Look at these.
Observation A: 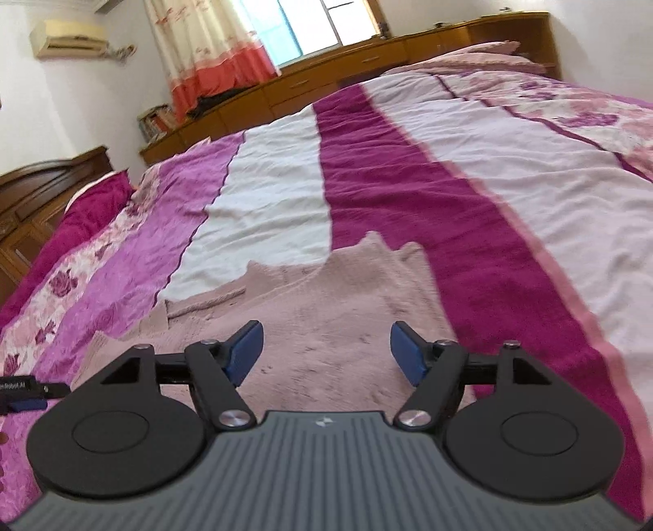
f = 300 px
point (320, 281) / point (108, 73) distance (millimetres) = 2991
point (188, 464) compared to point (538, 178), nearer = point (188, 464)
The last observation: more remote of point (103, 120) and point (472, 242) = point (103, 120)
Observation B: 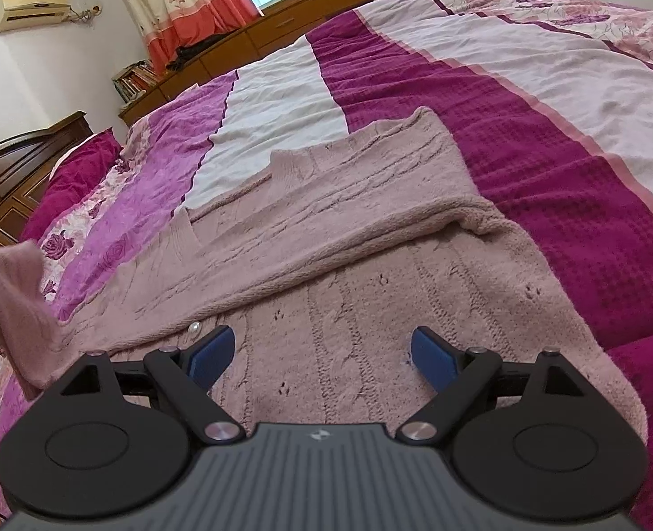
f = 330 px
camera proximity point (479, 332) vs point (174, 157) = point (479, 332)
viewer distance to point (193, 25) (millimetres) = 1878
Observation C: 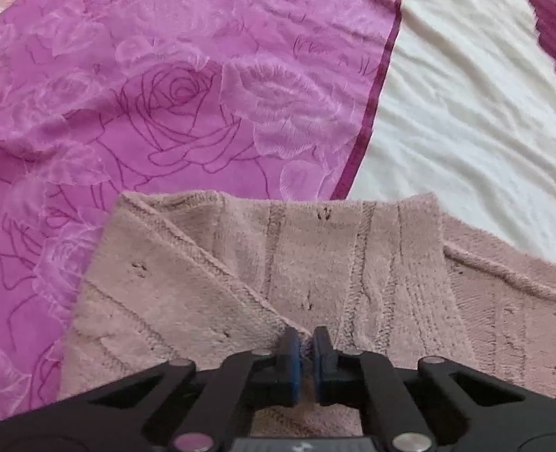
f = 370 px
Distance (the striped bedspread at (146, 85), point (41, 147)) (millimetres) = 81
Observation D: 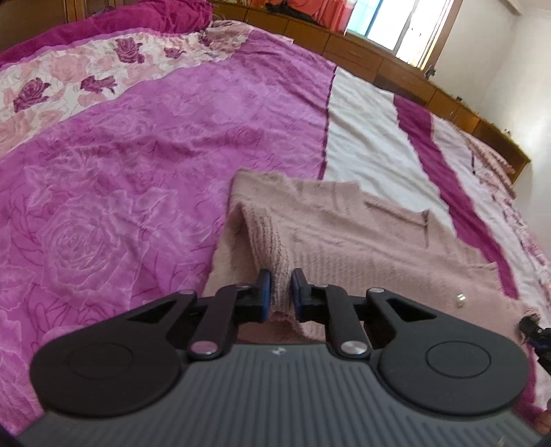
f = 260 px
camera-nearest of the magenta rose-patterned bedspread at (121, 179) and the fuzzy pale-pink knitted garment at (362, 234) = magenta rose-patterned bedspread
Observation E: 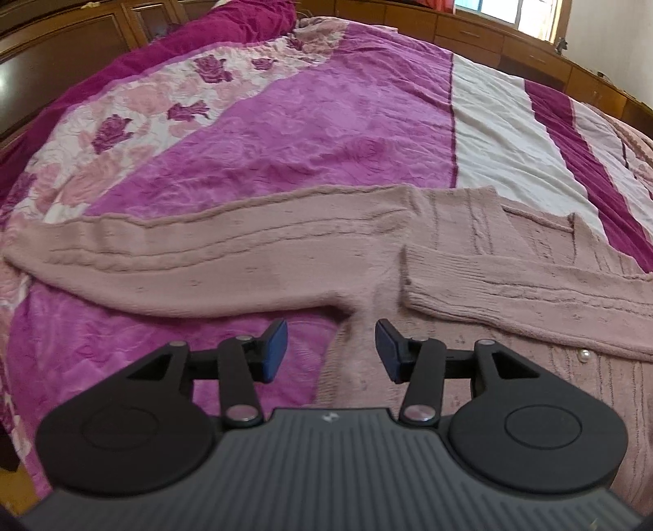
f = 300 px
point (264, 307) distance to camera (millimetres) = 217
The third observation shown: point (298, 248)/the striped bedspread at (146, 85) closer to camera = point (298, 248)
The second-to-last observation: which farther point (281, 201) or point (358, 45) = point (358, 45)
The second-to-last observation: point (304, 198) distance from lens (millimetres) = 328
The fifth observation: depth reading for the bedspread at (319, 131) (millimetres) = 447
